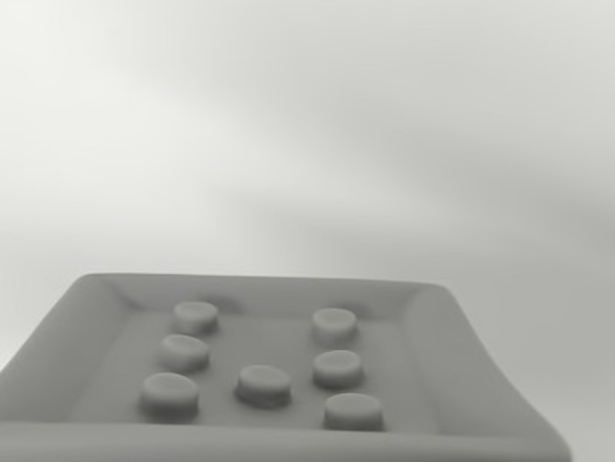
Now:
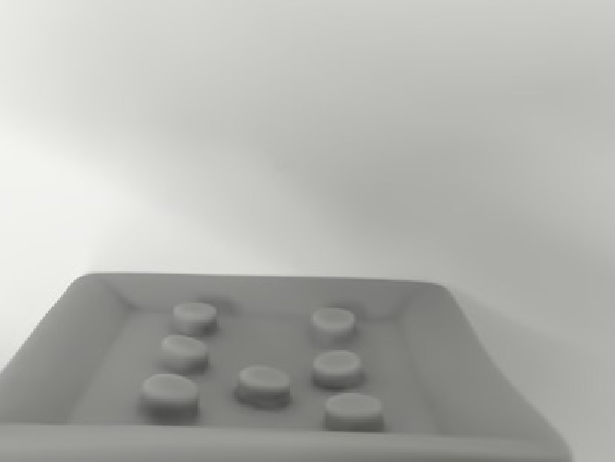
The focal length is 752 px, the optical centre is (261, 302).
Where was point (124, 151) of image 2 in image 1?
[21, 35]
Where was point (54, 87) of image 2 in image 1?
out of view
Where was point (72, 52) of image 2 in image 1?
out of view
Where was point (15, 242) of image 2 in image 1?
out of view
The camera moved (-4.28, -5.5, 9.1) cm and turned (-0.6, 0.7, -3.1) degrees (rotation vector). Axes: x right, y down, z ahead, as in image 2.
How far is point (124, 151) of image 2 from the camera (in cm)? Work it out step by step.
Same point in image 1: (21, 35)
Lens distortion: small
Without the rotation = (21, 35) rotated by (0.6, -0.7, 3.1) degrees = (25, 12)
Shift in y = 12 - 151 = -139 px
Pixels from centre = 12 - 302 = -290 px
Depth = (focal length · move down - pixels from centre · move ahead) / shift = (752 · (-5.5) - (-290) · 9.1) / (-139) = (-4136 - (-2639)) / (-139) = -1497 / (-139) = 10.8 cm
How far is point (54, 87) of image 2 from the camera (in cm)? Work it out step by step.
Same point in image 1: out of view, so can't triangulate
Depth ≈ 11.0 cm
